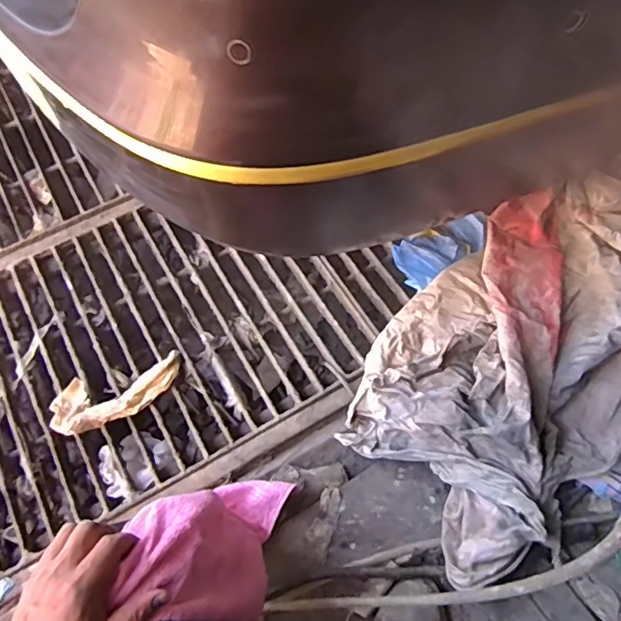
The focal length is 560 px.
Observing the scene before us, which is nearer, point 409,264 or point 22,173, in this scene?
point 409,264

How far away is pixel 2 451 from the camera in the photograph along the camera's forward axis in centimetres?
91.9

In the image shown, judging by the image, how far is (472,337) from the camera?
0.870 meters

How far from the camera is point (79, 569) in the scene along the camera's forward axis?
522 mm

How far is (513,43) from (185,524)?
1.881 ft

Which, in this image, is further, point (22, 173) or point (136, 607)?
point (22, 173)

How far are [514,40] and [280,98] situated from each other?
21.3 centimetres

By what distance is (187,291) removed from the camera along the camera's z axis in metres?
1.049

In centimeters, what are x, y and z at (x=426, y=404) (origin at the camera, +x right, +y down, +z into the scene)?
(17.2, 13.8, 82.1)

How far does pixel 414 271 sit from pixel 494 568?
485mm

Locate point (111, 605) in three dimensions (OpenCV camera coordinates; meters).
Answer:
(-0.189, 0.279, 0.526)

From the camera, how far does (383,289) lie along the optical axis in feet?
3.355

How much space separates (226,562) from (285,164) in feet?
1.469

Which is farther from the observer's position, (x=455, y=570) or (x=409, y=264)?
(x=409, y=264)

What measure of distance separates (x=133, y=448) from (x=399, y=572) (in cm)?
49.2

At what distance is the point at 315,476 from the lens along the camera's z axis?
883 millimetres

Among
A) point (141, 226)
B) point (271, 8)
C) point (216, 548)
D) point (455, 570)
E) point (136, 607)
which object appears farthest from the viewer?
point (141, 226)

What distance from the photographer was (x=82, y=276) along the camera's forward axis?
3.489 ft

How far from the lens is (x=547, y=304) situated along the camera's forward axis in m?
0.842

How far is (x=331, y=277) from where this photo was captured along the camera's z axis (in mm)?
1023

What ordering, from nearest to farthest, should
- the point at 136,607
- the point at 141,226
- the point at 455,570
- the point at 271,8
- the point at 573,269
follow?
the point at 271,8 < the point at 136,607 < the point at 455,570 < the point at 573,269 < the point at 141,226

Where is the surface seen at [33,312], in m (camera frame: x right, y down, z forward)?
(-0.513, 0.004, 1.030)

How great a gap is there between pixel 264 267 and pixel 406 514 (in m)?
0.497
